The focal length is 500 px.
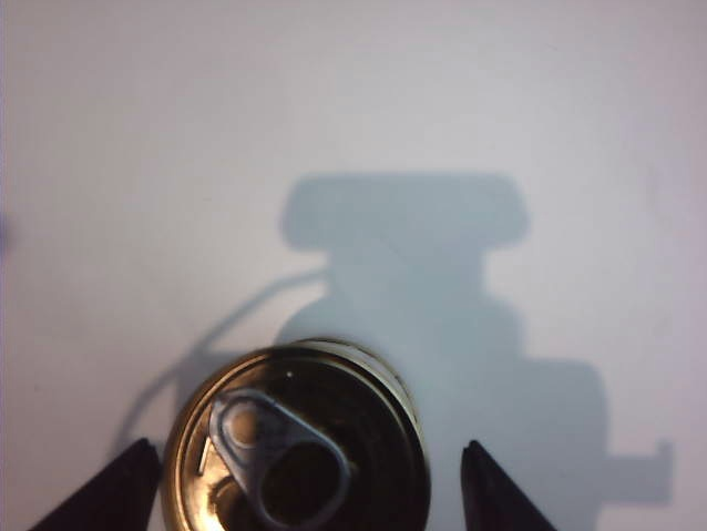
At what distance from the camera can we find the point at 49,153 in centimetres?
18.9

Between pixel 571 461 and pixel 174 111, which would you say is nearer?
pixel 571 461

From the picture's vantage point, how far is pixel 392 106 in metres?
0.179

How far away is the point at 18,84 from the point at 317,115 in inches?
4.56

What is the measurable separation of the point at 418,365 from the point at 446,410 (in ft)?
0.056

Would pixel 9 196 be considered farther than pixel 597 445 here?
Yes

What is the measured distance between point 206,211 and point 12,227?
73 millimetres

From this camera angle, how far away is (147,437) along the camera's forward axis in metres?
0.175

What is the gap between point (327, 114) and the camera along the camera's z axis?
0.180 m

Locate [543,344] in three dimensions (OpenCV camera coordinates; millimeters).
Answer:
(63, 26, 166)

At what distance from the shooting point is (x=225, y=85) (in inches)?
7.28

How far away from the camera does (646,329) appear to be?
0.164m

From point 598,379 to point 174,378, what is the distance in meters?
0.142

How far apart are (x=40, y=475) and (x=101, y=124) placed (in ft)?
0.415

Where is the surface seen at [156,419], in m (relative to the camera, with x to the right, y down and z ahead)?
(-0.068, 0.053, 0.176)

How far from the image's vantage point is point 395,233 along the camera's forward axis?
174 millimetres

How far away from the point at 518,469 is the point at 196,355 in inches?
4.49

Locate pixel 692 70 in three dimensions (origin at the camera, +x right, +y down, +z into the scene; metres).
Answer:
(0.116, -0.067, 0.170)

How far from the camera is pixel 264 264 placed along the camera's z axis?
17.7 centimetres

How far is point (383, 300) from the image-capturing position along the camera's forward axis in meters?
0.172
